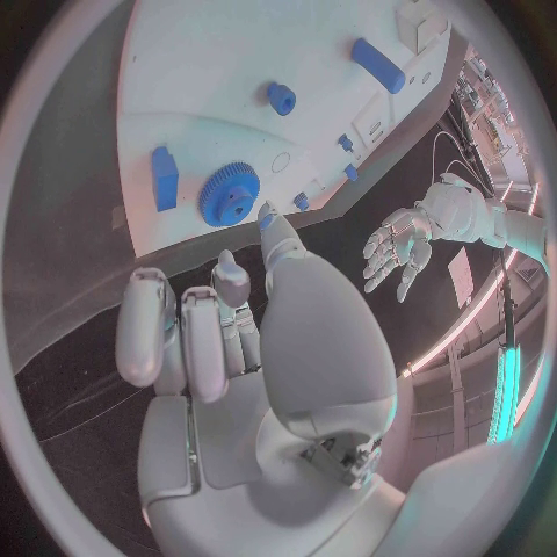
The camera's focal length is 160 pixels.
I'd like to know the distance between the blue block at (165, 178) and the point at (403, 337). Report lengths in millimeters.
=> Best guess: 1297 mm.
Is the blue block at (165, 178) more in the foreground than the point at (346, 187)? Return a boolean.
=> true
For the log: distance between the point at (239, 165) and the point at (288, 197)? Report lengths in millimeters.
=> Around 132 mm.
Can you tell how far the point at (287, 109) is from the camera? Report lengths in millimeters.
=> 68 mm or so.
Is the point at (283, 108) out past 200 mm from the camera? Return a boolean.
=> false
